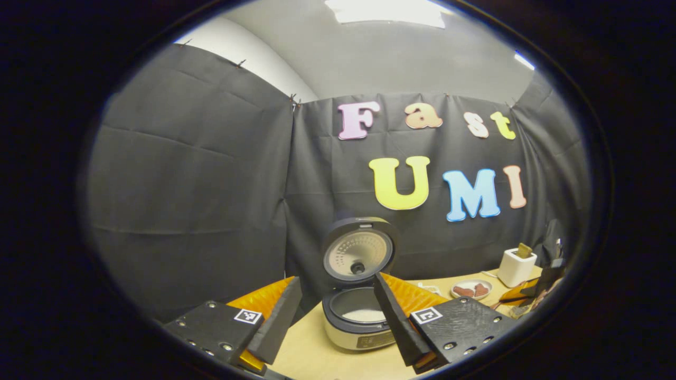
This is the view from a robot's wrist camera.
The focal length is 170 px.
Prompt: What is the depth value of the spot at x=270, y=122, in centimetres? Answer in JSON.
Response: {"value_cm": 101.1}

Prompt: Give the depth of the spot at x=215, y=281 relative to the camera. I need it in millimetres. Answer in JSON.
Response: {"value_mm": 501}

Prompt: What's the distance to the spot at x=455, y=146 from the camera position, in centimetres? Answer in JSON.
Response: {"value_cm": 82.4}

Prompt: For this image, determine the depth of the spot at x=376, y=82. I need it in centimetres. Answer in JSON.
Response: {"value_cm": 227.7}

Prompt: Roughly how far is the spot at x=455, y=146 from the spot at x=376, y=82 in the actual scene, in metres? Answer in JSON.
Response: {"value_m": 2.335}

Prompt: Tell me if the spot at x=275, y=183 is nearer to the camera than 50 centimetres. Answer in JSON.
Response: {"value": false}

